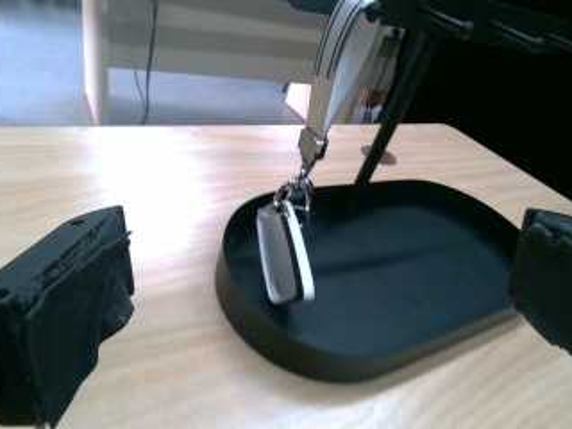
[request] Give a pixel on the tray, and its distance along the optical axis in centimetres.
[reply] (401,302), 29.3 centimetres
[request] Can the camera see the metal clip right now? (yes/no)
[reply] yes
[request] Guess how far the spot at (277,29) is from the lens. [centimetres] Digits only.
[reply] 163.9
[request] Which is at a greater distance from the camera, the spot at (42,56) or the white key fob?
[reply] spot at (42,56)
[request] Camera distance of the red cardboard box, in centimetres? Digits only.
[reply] no red cardboard box in this image
[request] How far does the camera sit from the strap, in centimetres? Digits only.
[reply] 18.9
[request] Does the gap between the lens and the spot at (243,336) exceed 10 centimetres? (yes/no)
[reply] yes
